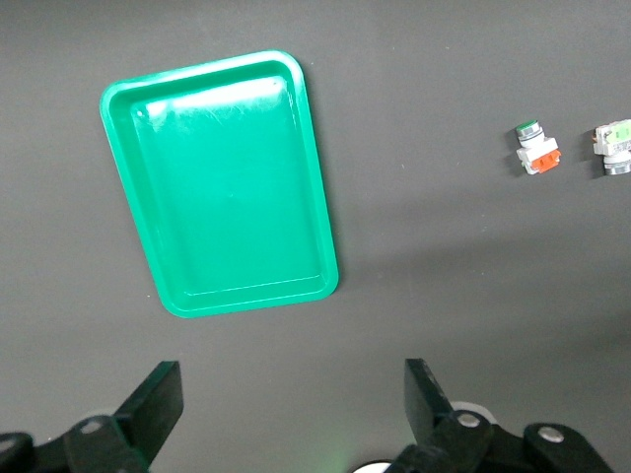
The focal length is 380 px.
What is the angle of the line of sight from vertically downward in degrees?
17
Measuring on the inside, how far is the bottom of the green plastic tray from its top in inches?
1.1
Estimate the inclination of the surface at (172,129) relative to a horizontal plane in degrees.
1
